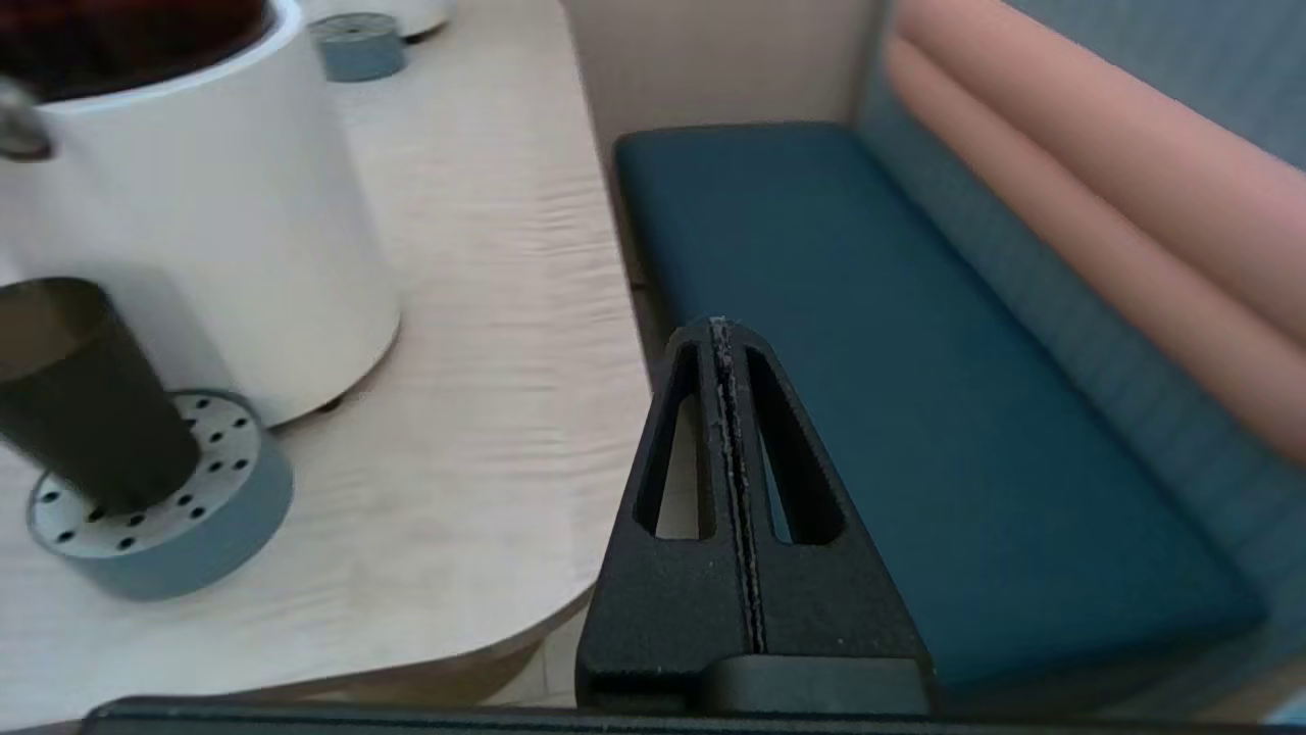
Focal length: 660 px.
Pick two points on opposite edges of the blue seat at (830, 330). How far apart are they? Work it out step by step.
Physical span ~ 118.9 cm
Edge pixels: (657, 131), (1117, 661)
Span in pixels = sqrt((1117 - 657)**2 + (661 - 131)**2) = 702 px
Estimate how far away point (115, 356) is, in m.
0.321
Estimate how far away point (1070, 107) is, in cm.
78.8
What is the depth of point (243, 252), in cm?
37.7
